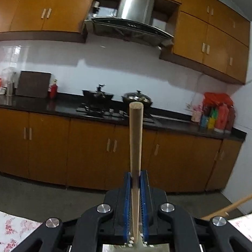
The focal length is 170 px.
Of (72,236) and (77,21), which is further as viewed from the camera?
(77,21)

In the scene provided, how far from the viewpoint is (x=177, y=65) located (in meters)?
1.882

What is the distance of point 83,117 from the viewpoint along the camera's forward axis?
4.303 ft

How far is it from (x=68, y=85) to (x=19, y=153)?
35.25 inches

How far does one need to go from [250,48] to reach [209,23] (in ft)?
2.365

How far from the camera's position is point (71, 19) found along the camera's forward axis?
4.120ft

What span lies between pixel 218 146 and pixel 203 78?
3.078 ft

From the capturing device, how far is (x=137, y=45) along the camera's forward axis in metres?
1.761

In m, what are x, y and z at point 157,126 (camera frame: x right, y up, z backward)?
(0.269, -0.008, -1.429)

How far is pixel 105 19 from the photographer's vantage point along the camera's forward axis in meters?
1.244

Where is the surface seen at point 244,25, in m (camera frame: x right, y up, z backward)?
(1.533, 1.376, -1.486)

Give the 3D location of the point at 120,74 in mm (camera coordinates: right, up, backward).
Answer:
(-64, 576, -1814)

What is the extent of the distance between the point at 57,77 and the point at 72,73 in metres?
0.168

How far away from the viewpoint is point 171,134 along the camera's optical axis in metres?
1.467

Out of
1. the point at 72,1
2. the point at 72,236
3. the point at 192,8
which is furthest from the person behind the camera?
the point at 192,8

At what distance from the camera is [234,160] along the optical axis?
1677mm

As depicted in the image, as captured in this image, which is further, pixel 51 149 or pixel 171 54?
pixel 171 54

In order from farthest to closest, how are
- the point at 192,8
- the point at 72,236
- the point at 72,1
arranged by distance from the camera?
the point at 192,8
the point at 72,1
the point at 72,236

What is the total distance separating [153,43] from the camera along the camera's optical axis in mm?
1662

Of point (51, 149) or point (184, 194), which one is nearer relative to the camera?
point (51, 149)

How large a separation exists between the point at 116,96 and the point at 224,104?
4.224 ft

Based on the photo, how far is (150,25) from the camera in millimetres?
1303

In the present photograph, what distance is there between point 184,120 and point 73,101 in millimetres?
1333
